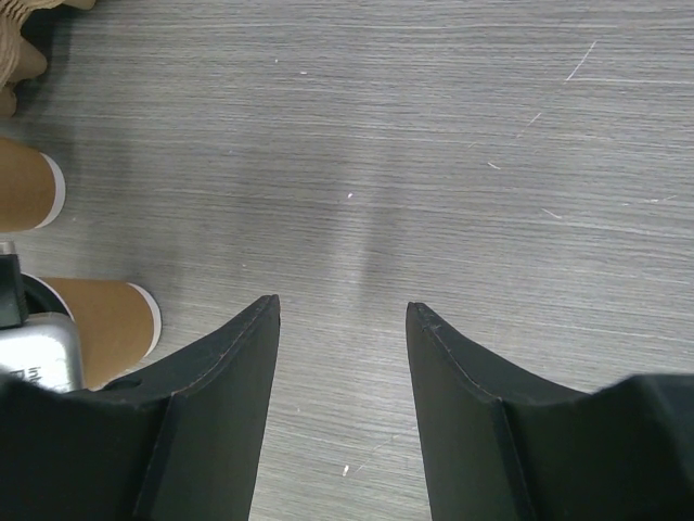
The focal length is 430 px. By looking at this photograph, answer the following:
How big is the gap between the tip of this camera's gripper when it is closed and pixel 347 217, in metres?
0.151

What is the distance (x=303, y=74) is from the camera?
293 mm

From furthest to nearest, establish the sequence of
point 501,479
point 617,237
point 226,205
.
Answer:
point 226,205 → point 617,237 → point 501,479

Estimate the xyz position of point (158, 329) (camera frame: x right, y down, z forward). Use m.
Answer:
(-0.142, 0.052, 0.316)

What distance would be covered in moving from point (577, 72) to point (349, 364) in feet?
0.788

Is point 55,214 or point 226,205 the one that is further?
point 55,214

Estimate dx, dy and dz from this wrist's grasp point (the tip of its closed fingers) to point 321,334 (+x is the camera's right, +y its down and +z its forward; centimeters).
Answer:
(-1.6, 3.5, 15.1)

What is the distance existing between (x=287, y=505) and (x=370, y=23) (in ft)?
1.135

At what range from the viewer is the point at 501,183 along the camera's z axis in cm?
27.4

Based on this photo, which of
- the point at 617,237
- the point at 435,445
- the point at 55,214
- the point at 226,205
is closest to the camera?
the point at 435,445

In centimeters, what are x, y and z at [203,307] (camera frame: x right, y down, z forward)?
(-10.8, 3.5, 31.5)

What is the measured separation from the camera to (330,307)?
298mm

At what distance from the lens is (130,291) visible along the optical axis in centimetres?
30.0

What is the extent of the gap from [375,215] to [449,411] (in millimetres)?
213

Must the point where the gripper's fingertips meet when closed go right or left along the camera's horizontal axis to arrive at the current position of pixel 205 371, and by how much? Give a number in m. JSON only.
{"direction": "left", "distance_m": 0.025}

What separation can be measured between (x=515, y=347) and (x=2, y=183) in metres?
0.351

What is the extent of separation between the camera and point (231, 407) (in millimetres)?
91

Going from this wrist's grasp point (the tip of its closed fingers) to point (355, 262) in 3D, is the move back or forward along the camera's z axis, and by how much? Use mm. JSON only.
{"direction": "forward", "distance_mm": 144}

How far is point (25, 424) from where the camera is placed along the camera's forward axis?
0.125ft

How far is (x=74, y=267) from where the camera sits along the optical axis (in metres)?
0.333

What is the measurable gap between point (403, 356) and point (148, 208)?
218 millimetres

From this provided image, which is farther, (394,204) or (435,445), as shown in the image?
(394,204)

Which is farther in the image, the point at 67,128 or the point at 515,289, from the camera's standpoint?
the point at 67,128

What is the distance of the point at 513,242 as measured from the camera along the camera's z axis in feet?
0.901

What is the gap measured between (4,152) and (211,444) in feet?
1.002

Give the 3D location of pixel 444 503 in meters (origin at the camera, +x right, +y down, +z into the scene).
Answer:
(0.021, 0.054, 0.094)

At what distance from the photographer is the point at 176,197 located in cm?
31.4
